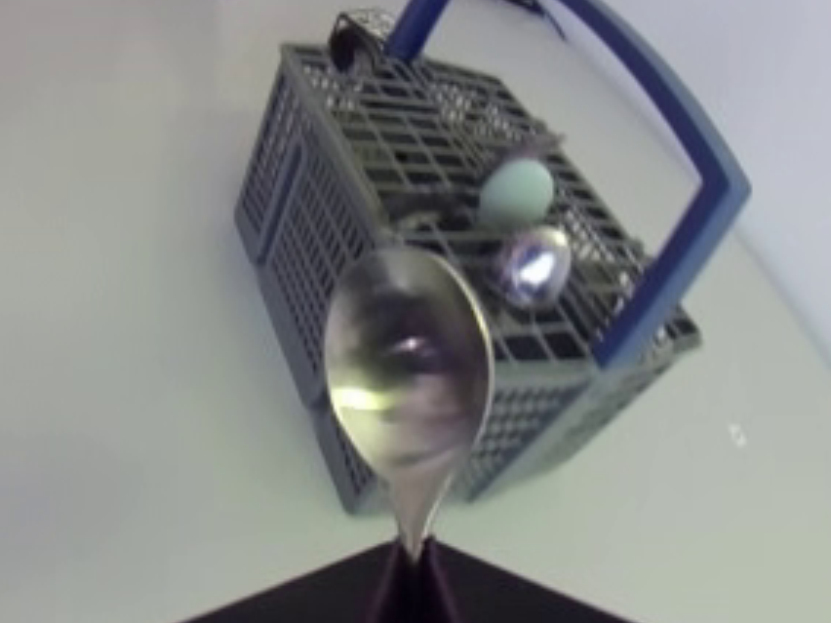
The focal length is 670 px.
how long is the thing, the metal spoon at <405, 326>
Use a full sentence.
Judging from the image, the metal spoon at <405, 326> is about 3.8 centimeters long.
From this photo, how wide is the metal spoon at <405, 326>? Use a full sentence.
The true width of the metal spoon at <405, 326> is 2.7 centimeters.
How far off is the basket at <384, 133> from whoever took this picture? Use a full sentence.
From the lens, the basket at <384, 133> is about 28.9 centimeters away.
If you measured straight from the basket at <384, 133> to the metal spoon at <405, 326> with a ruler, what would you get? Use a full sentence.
Measured in 3D, the distance from the basket at <384, 133> to the metal spoon at <405, 326> is 21.0 centimeters.
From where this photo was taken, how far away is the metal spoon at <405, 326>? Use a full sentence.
Looking through the camera, the metal spoon at <405, 326> is about 10.8 centimeters away.
